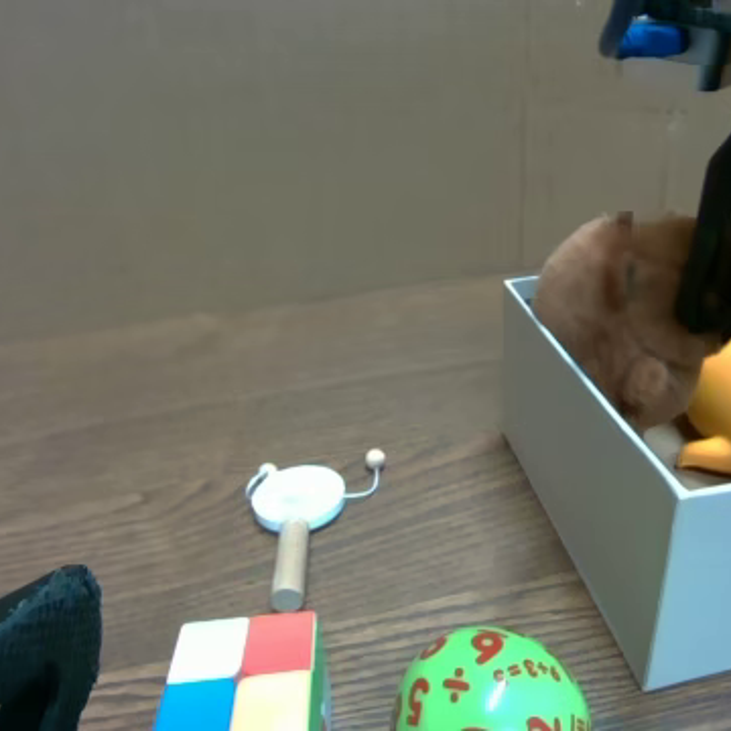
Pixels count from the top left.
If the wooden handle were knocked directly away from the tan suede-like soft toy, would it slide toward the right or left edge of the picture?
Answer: left
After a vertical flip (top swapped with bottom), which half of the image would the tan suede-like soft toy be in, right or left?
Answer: right
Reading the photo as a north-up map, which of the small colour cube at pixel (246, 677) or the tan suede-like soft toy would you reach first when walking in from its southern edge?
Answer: the small colour cube
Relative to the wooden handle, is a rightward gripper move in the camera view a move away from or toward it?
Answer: away from
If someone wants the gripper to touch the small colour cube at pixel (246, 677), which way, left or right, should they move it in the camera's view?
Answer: left
